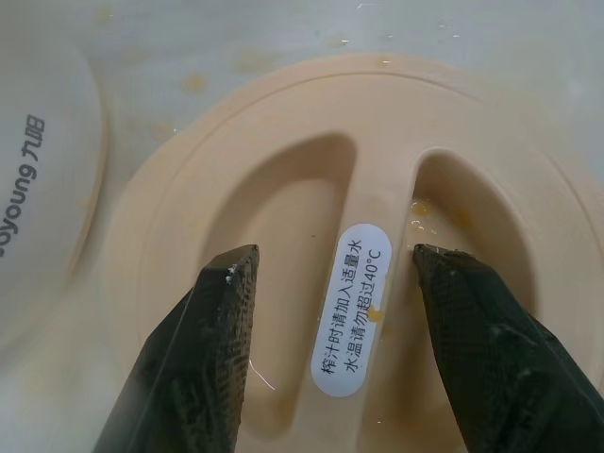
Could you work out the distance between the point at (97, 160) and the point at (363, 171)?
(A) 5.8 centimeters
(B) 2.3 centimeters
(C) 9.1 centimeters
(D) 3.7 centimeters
C

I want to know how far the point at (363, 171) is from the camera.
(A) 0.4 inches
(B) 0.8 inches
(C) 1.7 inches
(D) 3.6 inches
D

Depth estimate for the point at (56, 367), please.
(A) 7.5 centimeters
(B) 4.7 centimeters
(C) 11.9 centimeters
C

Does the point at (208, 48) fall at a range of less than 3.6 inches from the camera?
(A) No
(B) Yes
A

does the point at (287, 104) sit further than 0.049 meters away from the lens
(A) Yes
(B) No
A

